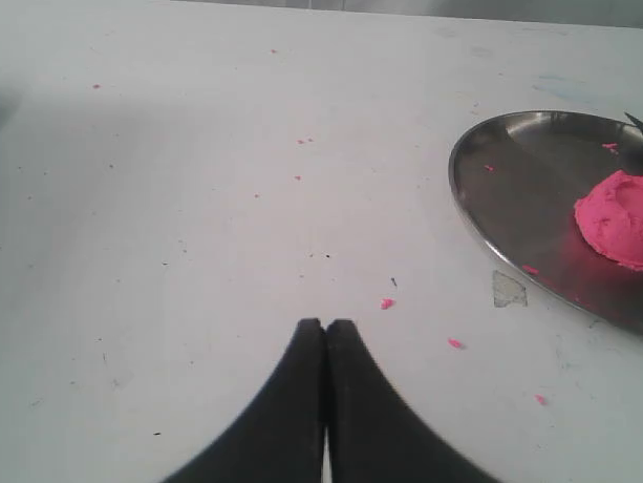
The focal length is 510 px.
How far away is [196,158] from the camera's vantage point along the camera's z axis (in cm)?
39.2

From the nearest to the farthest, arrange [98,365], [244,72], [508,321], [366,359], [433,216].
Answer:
1. [366,359]
2. [98,365]
3. [508,321]
4. [433,216]
5. [244,72]

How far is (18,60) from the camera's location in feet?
1.552

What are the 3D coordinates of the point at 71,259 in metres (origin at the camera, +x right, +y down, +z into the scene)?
(-0.148, 0.011, 0.308)

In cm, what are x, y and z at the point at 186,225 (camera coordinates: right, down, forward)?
(-8.8, -1.1, 33.7)

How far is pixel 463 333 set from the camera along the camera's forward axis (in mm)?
299

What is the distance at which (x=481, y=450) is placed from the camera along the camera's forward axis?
0.822 ft

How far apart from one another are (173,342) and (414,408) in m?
0.128

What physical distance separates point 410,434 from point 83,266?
27.6cm

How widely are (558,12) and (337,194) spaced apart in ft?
1.984

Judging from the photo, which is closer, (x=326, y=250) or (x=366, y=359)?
(x=366, y=359)

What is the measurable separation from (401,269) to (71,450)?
20.1 cm

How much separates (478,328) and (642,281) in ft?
0.419

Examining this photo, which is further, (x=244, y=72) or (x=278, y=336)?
(x=244, y=72)

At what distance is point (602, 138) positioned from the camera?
1.522 ft

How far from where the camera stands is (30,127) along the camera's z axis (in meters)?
0.399

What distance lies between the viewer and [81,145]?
389 millimetres

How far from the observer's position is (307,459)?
0.067 m

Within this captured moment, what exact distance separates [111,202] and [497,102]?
37.6 centimetres

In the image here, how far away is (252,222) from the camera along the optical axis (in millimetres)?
346

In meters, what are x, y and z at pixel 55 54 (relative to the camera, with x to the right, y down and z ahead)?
(-0.255, -0.180, 0.491)

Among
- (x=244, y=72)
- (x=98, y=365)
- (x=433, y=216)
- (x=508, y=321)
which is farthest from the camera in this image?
(x=244, y=72)

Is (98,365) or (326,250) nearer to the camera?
(98,365)
